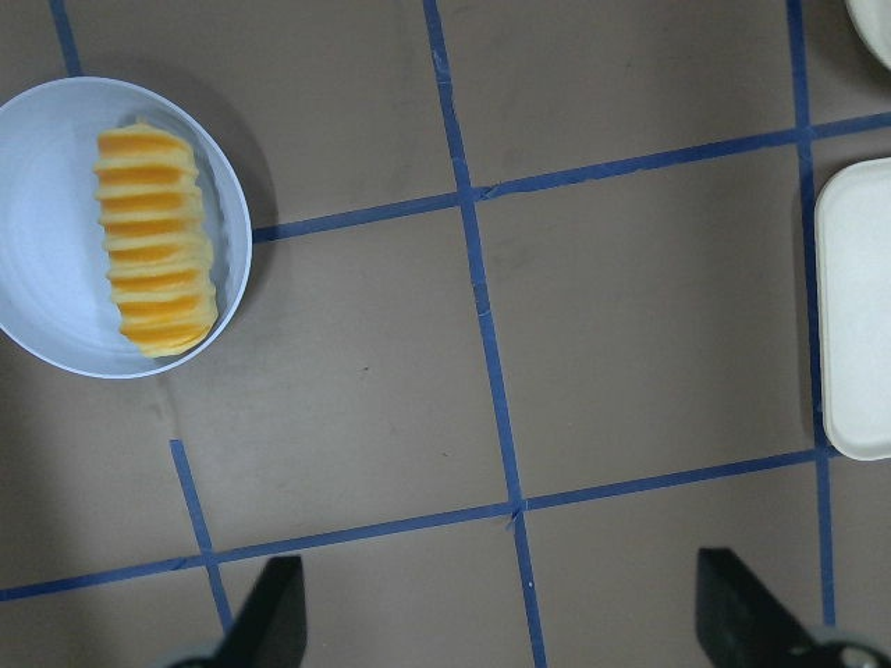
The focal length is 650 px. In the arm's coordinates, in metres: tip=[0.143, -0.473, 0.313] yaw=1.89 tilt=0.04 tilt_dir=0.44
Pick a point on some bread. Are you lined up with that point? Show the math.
Bread: pixel (159, 247)
Going straight down, the gripper lands at: (463, 348)
Error right in the image ≈ -0.195 m
Error up in the image ≈ 0.080 m
Image right, in the arm's axes = (cos(yaw), sin(yaw)) = (cos(1.89), sin(1.89)) = (-0.314, 0.949)
Image up, in the arm's axes = (-sin(yaw), cos(yaw)) = (-0.949, -0.314)
Move = error right * image right + error up * image up = -0.195 * (-0.314, 0.949) + 0.080 * (-0.949, -0.314) = (-0.015, -0.210) m
New position = tip + move = (0.143, -0.473) + (-0.015, -0.210) = (0.128, -0.683) m
Distance to move = sqrt((-0.015)^2 + (-0.210)^2) = 0.211 m
Lined up (within 0.02 m)? 0.211 >= 0.02, so no
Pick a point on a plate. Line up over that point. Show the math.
Plate: pixel (60, 313)
Going straight down, the gripper lands at: (463, 348)
Error right in the image ≈ -0.287 m
Error up in the image ≈ 0.035 m
Image right, in the arm's axes = (cos(yaw), sin(yaw)) = (cos(1.89), sin(1.89)) = (-0.314, 0.949)
Image up, in the arm's axes = (-sin(yaw), cos(yaw)) = (-0.949, -0.314)
Move = error right * image right + error up * image up = -0.287 * (-0.314, 0.949) + 0.035 * (-0.949, -0.314) = (0.057, -0.283) m
New position = tip + move = (0.143, -0.473) + (0.057, -0.283) = (0.200, -0.756) m
Distance to move = sqrt(0.057^2 + (-0.283)^2) = 0.289 m
Lined up before moving (within 0.02 m)? 0.289 >= 0.02, so no
